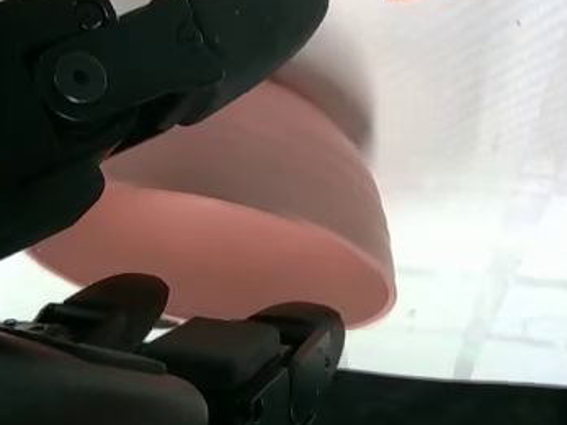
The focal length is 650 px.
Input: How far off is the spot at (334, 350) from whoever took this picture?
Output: 14.4 centimeters
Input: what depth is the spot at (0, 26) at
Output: 7.8 centimeters
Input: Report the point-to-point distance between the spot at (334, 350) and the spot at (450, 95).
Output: 9.5 centimeters
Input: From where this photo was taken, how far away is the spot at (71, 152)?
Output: 8.5 centimeters
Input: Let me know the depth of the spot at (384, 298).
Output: 18.3 centimeters
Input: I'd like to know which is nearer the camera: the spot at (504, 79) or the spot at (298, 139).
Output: The spot at (298, 139)
